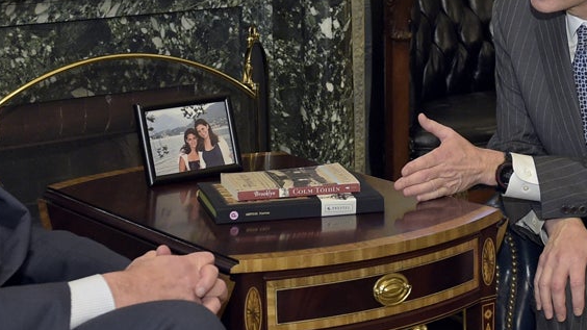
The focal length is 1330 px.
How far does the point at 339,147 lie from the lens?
151 inches

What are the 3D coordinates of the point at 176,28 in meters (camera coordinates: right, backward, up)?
(-0.33, -3.73, 0.38)

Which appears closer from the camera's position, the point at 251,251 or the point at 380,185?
the point at 251,251

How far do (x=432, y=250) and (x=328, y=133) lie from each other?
4.48 ft

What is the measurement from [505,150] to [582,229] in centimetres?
30

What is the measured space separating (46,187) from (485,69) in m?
1.86

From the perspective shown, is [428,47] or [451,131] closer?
[451,131]

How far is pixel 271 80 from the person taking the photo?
12.8 feet

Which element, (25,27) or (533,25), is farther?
(25,27)

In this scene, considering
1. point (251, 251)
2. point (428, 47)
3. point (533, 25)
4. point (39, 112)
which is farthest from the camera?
point (428, 47)

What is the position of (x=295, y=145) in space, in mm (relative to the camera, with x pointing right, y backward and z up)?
(4, -3922, 58)

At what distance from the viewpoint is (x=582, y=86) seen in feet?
9.08

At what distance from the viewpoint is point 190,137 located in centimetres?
290

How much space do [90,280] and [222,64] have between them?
5.93 feet

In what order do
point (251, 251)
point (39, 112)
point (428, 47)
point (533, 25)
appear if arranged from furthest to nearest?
point (428, 47) > point (39, 112) > point (533, 25) > point (251, 251)

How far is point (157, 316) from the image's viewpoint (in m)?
2.03

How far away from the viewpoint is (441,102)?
4322mm

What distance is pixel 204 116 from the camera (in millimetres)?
2919

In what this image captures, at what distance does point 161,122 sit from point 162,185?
14 centimetres

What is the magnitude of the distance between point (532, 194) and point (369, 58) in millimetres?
1633

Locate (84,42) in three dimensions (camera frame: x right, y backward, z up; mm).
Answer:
(-564, -3573, 332)

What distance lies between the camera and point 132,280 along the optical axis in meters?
2.14

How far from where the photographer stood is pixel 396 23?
3993 millimetres
